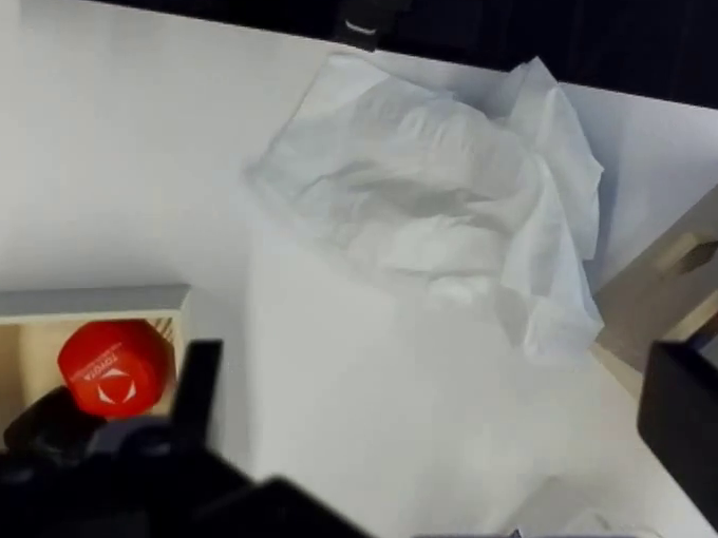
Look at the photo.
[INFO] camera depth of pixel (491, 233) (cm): 41.5
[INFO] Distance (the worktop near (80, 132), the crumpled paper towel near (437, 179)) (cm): 20.0
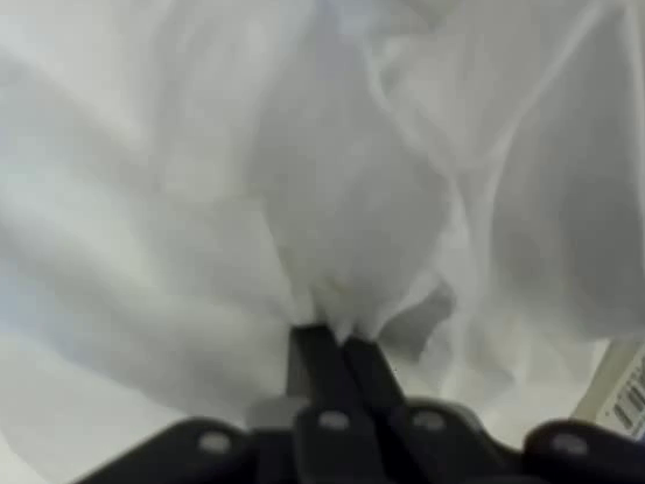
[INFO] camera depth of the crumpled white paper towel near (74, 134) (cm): 14.9
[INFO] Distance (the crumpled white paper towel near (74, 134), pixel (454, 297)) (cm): 7.6
